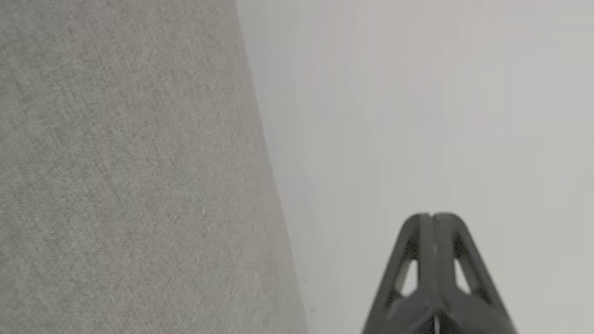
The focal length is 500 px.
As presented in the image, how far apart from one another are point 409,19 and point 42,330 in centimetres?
34.0

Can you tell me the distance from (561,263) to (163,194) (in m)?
0.441

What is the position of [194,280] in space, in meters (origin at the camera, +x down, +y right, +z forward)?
(0.061, -0.053, 0.300)

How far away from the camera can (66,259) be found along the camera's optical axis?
0.208 metres

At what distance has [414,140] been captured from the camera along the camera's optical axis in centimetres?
48.2

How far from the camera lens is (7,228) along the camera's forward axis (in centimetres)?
18.5

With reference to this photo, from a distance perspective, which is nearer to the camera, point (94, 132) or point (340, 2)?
point (94, 132)

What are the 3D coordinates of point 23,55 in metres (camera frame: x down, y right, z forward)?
(-0.037, -0.087, 0.189)

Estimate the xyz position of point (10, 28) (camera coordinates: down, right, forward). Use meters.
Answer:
(-0.045, -0.089, 0.185)

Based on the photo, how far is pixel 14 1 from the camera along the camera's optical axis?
18.6 centimetres

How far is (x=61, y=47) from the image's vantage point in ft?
0.673

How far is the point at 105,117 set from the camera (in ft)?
0.750

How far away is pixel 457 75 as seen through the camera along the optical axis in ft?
1.428

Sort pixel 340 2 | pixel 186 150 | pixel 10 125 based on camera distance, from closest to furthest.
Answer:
pixel 10 125, pixel 186 150, pixel 340 2

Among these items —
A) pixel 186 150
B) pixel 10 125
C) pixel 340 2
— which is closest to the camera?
pixel 10 125

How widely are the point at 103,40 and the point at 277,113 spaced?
227 mm

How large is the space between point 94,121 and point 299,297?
332 millimetres

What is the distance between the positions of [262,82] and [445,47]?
0.158m

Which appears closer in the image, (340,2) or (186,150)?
(186,150)

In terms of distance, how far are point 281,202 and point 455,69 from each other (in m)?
0.195

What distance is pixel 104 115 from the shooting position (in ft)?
0.745

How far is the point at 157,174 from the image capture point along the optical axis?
0.266 meters
